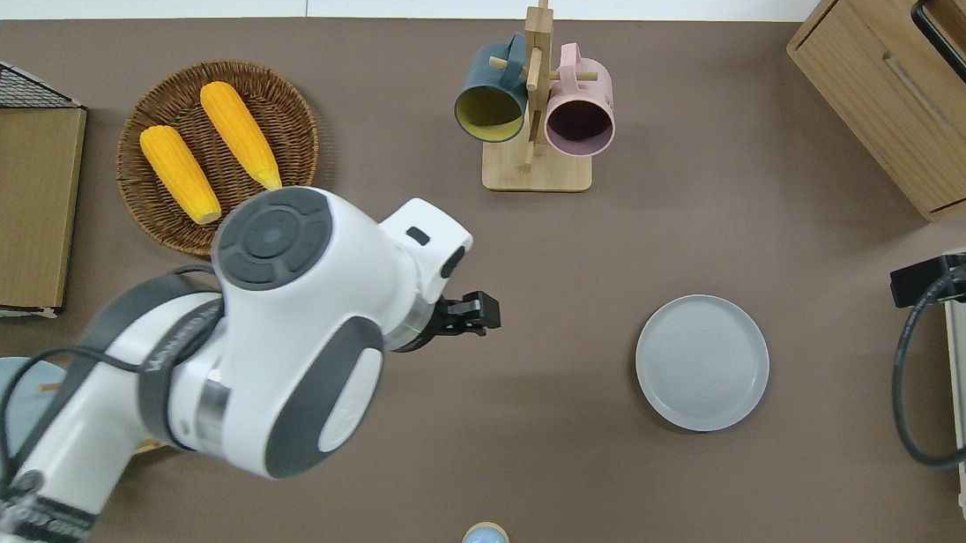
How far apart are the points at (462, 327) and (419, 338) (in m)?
0.081
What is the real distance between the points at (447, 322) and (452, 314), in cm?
0.9
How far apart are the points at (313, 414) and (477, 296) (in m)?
0.237
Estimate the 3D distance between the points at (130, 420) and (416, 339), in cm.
21.1
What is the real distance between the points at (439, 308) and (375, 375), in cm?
14.4
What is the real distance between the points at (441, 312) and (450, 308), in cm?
2.9
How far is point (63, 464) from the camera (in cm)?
35.3
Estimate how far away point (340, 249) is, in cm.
36.2
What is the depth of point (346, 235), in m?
0.366
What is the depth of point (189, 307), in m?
0.387
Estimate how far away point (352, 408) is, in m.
0.395
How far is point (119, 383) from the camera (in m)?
0.367
